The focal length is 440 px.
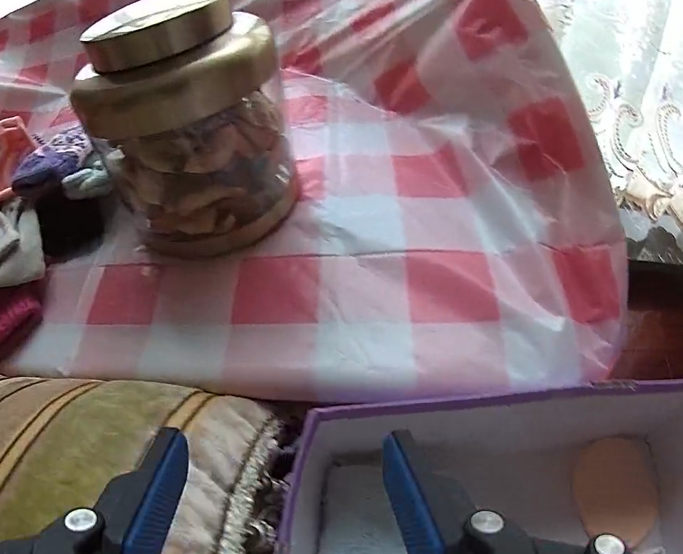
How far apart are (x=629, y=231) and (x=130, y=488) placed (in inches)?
50.58

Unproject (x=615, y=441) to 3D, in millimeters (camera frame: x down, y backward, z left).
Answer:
(127, -294, -235)

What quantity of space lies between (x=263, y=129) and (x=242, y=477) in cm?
21.2

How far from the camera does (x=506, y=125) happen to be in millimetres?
311

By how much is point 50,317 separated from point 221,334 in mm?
149

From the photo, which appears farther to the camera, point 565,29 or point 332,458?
point 565,29

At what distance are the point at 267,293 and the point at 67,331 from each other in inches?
6.04

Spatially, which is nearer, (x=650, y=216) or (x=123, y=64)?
(x=123, y=64)

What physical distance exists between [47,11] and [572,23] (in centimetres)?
91.4

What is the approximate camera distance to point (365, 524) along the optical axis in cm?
25.5

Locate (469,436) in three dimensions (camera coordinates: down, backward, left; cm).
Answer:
(10.2, -26.6, -8.7)

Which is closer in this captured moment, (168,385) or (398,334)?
(168,385)

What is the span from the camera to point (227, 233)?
0.955 feet

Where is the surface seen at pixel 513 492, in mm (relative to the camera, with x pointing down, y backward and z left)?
(158, -286, -137)

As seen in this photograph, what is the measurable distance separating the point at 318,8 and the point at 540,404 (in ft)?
1.70

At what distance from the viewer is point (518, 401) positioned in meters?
0.23

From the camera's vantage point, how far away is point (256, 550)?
167mm

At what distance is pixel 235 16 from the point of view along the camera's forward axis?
0.24 metres

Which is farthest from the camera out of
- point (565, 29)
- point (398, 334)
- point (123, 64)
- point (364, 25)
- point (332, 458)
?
point (565, 29)

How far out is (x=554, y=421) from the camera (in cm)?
25.5

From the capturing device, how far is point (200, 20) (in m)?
0.20

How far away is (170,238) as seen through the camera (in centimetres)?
29.1

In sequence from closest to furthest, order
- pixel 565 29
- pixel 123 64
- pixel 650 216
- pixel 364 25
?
1. pixel 123 64
2. pixel 364 25
3. pixel 565 29
4. pixel 650 216
